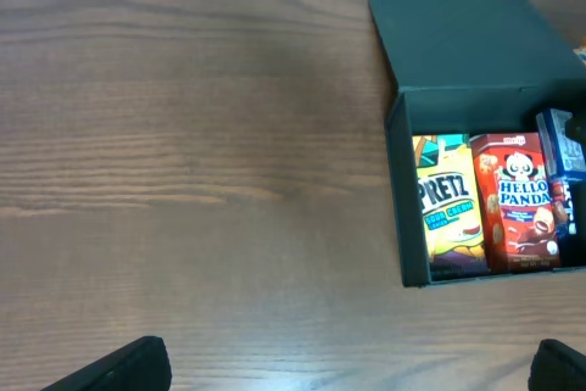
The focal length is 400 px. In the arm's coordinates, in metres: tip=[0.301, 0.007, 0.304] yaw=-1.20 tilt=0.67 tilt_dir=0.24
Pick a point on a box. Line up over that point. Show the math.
Box: pixel (480, 74)
Where the gripper would land: (314, 316)
Gap right in the image ~ 0.155 m
Gap up in the image ~ 0.234 m
Image right, in the arm's axes = (cos(yaw), sin(yaw)) = (cos(-1.20), sin(-1.20)) = (0.362, -0.932)
Image up, in the arm's axes = (-sin(yaw), cos(yaw)) = (0.932, 0.362)
Move = gap right * image right + gap up * image up = 0.155 * (0.362, -0.932) + 0.234 * (0.932, 0.362) = (0.274, -0.060) m
Target = tip + move = (0.301, 0.007) + (0.274, -0.060) = (0.575, -0.053) m
Distance to move = sqrt(0.274**2 + (-0.060)**2) = 0.280 m
Already lined up (within 0.02 m)? 0.280 >= 0.02, so no
